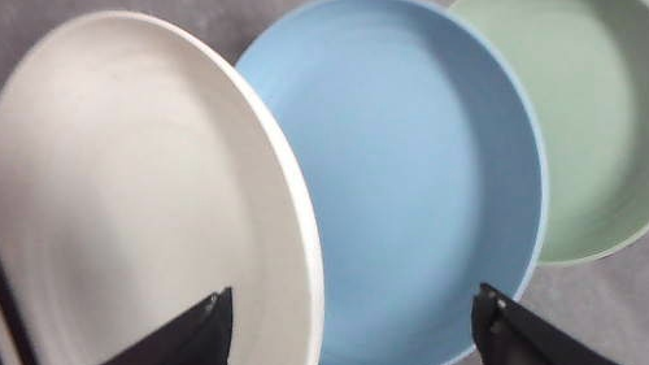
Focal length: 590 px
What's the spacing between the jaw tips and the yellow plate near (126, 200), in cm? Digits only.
16.5
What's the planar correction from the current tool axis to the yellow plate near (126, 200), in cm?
left by 10.1, down by 2.6
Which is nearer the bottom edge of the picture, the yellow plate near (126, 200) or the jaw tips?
the jaw tips
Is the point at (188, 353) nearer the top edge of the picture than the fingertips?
no
